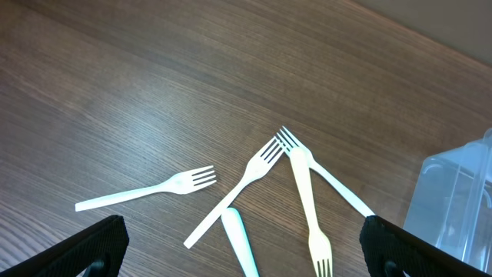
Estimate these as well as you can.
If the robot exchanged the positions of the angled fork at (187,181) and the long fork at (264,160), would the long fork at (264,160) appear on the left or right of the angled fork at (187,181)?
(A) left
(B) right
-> A
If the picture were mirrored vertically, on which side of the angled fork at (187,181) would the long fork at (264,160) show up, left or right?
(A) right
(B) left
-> A
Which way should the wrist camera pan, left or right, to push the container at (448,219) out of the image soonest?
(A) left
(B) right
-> A
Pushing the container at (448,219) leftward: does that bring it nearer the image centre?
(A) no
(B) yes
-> B
